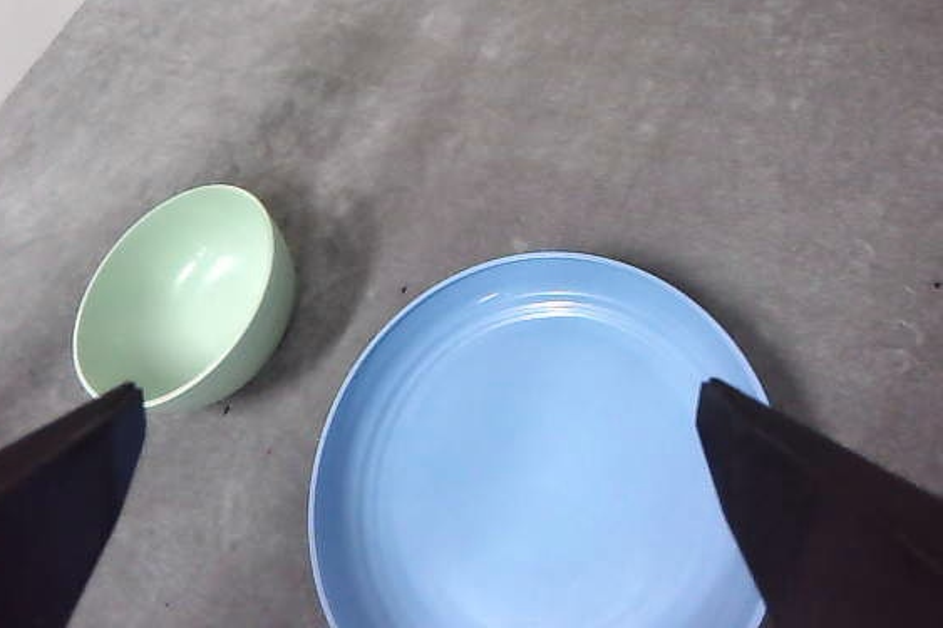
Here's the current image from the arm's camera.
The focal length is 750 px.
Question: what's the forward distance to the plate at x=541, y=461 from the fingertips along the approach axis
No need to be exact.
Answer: 0.16 metres.

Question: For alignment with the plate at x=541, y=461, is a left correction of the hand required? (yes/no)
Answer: No.

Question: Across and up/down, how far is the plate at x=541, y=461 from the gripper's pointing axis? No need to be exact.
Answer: 0.05 metres right, then 0.14 metres down.

